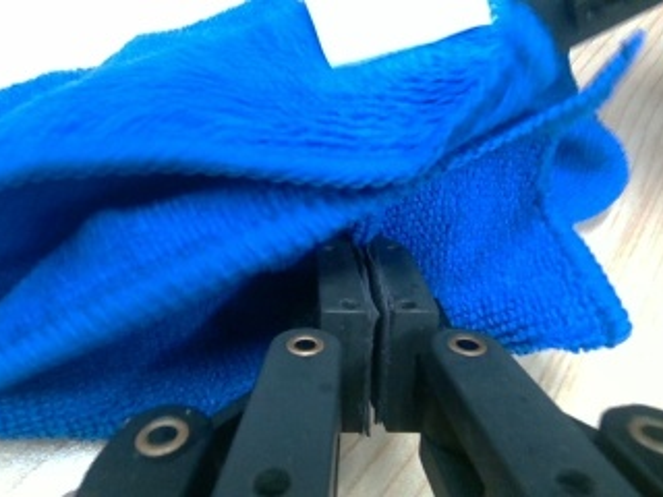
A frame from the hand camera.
Seen from the camera, the cloth at pixel [185, 208] lies at a depth of 3.2 inches.
The depth of the point at [320, 270] is 3.4 inches.
The estimated depth of the point at [13, 96] from the camera is 4.4 inches.
